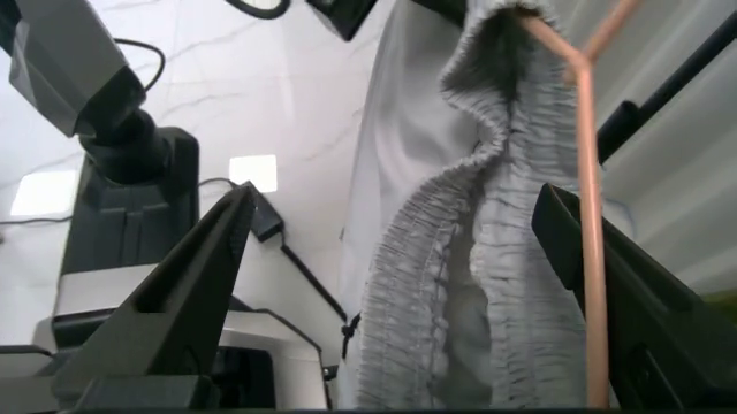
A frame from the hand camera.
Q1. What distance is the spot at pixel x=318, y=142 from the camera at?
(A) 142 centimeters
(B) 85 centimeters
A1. (A)

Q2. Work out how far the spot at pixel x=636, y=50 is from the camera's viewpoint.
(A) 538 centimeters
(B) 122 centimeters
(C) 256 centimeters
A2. (B)

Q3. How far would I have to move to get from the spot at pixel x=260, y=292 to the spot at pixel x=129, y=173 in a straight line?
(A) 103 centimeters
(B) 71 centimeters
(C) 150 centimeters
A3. (B)

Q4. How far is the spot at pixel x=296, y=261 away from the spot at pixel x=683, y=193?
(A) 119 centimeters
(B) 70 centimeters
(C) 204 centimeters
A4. (A)

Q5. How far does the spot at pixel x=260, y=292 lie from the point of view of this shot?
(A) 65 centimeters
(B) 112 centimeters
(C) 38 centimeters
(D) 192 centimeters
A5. (B)

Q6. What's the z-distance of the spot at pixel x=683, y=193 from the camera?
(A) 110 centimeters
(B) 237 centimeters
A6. (A)

